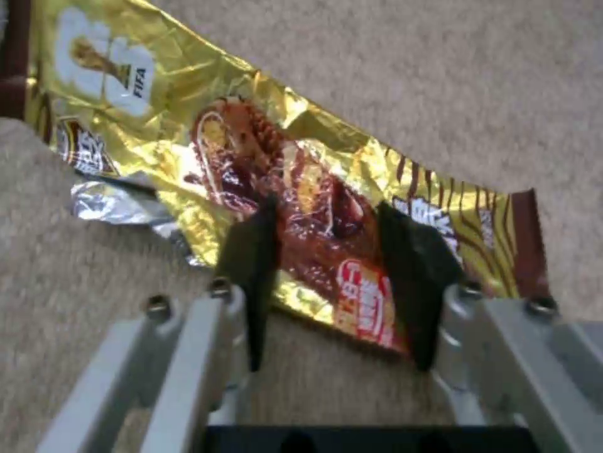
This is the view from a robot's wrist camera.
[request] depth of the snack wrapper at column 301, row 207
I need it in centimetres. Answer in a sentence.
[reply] Seen from the camera, the snack wrapper at column 301, row 207 lies at a depth of 13.9 centimetres.
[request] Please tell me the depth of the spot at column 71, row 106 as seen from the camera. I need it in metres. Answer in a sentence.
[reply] The spot at column 71, row 106 appears at a camera distance of 0.123 metres.
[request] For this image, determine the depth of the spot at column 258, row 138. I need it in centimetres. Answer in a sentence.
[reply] Measured from the camera, the spot at column 258, row 138 is 14.1 centimetres away.
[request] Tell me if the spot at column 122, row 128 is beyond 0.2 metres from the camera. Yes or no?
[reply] No
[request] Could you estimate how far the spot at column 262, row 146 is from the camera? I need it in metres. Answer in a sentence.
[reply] The spot at column 262, row 146 lies at roughly 0.141 metres from the camera.
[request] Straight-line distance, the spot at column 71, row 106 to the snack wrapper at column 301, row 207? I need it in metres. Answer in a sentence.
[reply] The estimated distance from the snack wrapper at column 301, row 207 to the spot at column 71, row 106 is 0.100 metres.
